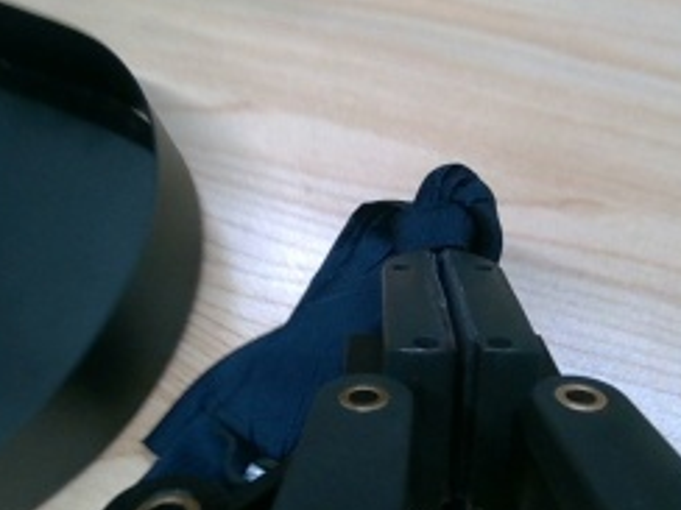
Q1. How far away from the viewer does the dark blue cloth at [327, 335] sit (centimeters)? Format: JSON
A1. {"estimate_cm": 13.6}

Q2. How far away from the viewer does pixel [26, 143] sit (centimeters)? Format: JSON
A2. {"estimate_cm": 20.3}

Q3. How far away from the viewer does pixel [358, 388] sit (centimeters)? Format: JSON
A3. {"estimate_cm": 7.4}

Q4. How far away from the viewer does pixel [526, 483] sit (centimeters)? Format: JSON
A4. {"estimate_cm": 7.4}

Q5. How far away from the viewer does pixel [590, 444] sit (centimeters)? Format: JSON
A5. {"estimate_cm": 6.1}

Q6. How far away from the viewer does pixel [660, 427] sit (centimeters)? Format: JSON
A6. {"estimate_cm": 13.0}

